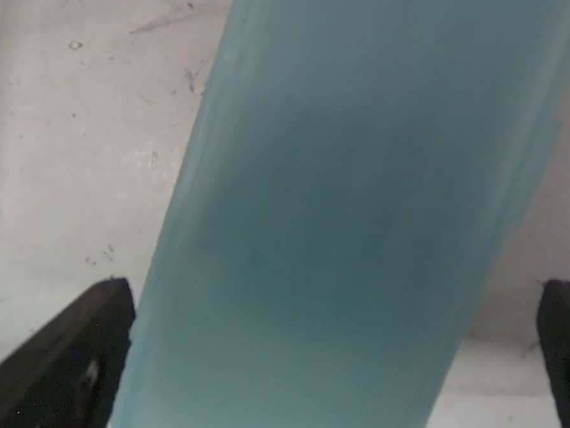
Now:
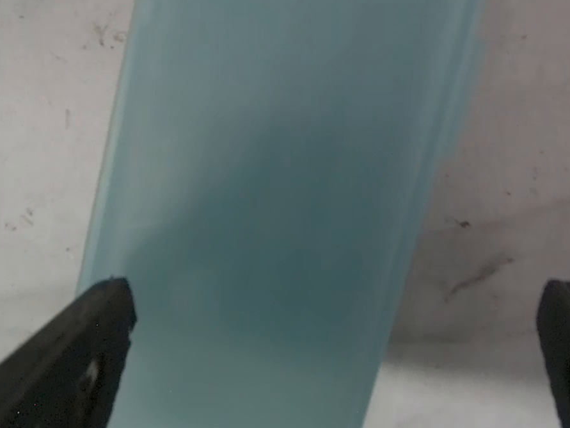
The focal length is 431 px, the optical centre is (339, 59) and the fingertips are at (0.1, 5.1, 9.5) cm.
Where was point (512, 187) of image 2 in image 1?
out of view
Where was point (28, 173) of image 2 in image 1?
[111, 210]
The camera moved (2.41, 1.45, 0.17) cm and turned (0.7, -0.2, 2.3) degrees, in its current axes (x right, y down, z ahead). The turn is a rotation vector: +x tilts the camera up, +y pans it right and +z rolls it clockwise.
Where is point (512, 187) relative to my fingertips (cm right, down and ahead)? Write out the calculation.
Match in image 1: out of view, so can't triangulate
Depth by eye ≈ 10.7 cm
Right of the camera ≈ 4.3 cm
Down from the camera ≈ 3.0 cm
Offset = (right, down, depth) − fingertips = (4.3, 3.0, 10.7) − (0.1, 5.1, 9.5) = (4.2, -2.1, 1.2) cm
Between the fingers? no
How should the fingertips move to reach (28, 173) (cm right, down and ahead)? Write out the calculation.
Match in image 1: (111, 210)
Lens distortion: small
Without the rotation = (111, 210) rotated by (-0.7, 0.2, -2.3) degrees = (118, 225)
Shift in x = 118 − 28 = 90 px
Pixels from centre = 118 − 339 = -221 px
Depth = (focal length × move right − pixels from centre × move ahead) ÷ shift = (431 × 2.41 − (-221) × 0.17) ÷ 90 = (1038.71 − (-37.57)) ÷ 90 = 1076.28 ÷ 90 = 12.0 cm
Right of the camera ≈ -8.7 cm
Down from the camera ≈ 3.0 cm
Offset = (right, down, depth) − fingertips = (-8.7, 3.0, 12.0) − (0.1, 5.1, 9.5) = (-8.8, -2.1, 2.5) cm
Between the fingers? no
